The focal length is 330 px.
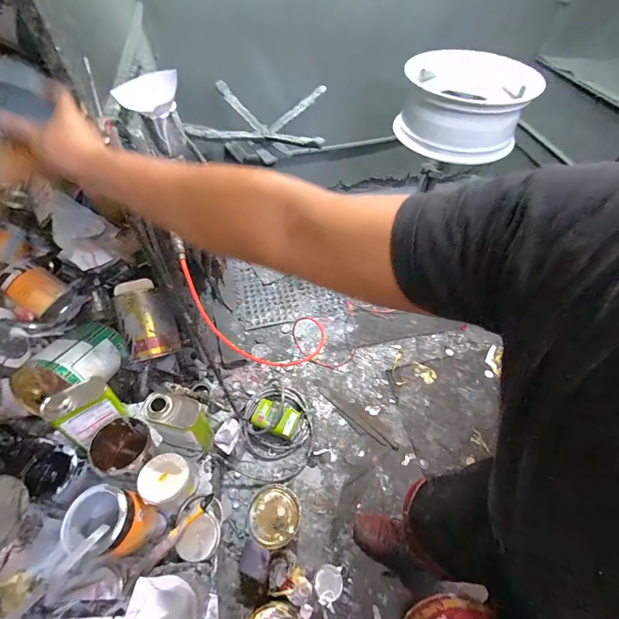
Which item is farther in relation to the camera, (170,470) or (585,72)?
(585,72)

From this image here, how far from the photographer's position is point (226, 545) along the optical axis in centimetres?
114.6

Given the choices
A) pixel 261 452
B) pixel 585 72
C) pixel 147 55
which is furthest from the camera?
pixel 585 72

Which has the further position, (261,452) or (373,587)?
(261,452)

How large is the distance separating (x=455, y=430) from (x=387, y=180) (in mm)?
1930

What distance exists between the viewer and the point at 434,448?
1.39 metres

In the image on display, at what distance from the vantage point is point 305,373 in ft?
5.20

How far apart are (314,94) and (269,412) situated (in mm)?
1538

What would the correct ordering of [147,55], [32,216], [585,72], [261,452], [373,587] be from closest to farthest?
[32,216], [373,587], [261,452], [147,55], [585,72]

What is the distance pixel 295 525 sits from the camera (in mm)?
1019

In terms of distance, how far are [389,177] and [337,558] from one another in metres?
2.44

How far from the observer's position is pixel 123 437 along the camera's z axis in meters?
0.75

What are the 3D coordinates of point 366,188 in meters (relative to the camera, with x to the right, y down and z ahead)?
(0.430, -0.921, 2.487)

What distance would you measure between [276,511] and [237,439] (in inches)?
13.54

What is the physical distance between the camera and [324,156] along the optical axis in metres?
2.22

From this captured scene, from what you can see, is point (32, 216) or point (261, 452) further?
point (261, 452)

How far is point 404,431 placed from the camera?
142.0 centimetres

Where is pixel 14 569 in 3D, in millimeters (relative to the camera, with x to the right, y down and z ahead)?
(-559, 492, 619)

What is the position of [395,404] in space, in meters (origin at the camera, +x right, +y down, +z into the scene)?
(0.394, 0.435, 1.500)

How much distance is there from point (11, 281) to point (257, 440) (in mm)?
974

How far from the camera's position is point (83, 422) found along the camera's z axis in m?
0.69

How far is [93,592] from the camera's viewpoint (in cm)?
59.3

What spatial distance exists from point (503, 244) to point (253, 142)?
62.51 inches
